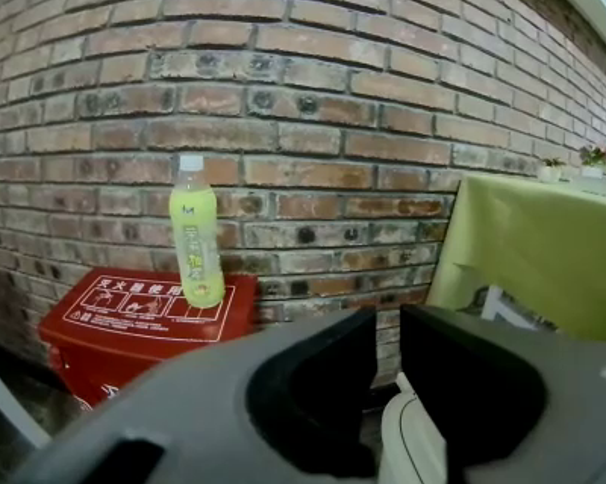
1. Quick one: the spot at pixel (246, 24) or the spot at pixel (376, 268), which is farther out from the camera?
spot at pixel (376, 268)
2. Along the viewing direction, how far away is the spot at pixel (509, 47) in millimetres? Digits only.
274
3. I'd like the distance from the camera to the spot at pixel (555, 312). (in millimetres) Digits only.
201
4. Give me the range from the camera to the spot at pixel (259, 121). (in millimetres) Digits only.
366
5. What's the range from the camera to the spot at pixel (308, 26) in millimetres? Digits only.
299
